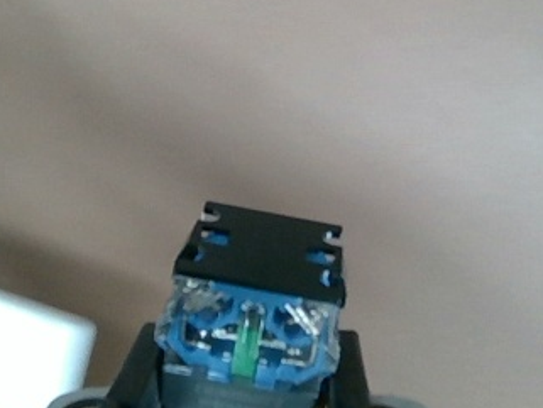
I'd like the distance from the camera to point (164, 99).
Depth: 40.0 centimetres.
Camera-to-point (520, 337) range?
Close to 37.6 centimetres.
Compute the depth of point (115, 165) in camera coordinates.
Somewhere near 41.1 centimetres.
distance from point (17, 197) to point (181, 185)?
About 11.0 centimetres.
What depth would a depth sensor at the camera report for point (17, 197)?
It's roughly 42.7 centimetres from the lens.
